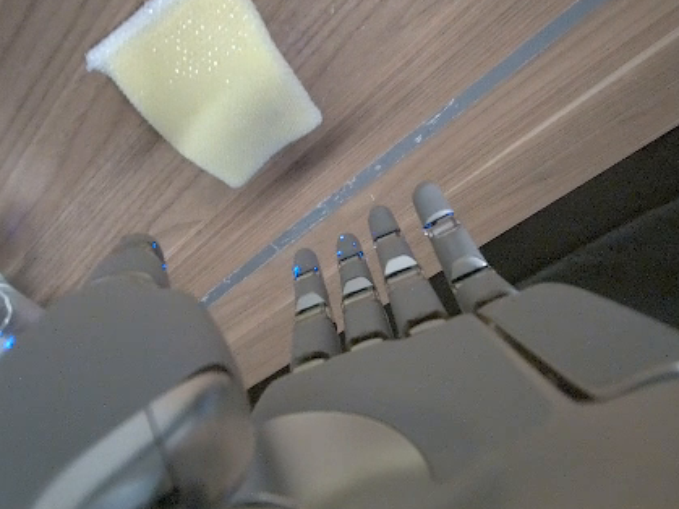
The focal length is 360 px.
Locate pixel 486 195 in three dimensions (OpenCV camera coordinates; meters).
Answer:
(0.161, -0.060, 0.412)

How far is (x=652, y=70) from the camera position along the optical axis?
357 millimetres

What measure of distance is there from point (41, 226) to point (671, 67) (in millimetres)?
545

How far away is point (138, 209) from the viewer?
242 millimetres

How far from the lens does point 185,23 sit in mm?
173

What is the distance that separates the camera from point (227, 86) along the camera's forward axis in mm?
205

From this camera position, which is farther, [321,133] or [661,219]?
[661,219]

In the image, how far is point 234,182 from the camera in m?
0.254

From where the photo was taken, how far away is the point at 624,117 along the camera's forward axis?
39.9 centimetres

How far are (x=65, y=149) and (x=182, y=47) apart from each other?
8.6 centimetres

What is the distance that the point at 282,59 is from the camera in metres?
0.208

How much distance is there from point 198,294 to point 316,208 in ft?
0.466

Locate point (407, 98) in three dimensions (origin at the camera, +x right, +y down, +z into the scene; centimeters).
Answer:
(4.8, -10.4, 26.6)

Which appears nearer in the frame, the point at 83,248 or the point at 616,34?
the point at 83,248

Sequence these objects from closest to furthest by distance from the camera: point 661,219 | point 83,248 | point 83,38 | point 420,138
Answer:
point 83,38 → point 83,248 → point 420,138 → point 661,219

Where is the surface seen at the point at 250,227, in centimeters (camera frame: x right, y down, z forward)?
(-7.7, -2.1, 30.2)

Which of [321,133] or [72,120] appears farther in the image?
[321,133]

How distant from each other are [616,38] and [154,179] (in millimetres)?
368

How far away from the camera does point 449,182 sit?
1.204ft

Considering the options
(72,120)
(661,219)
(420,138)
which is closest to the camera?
(72,120)

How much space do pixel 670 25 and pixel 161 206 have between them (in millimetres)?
430

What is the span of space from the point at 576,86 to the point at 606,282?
209 mm

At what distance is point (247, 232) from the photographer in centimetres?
30.5
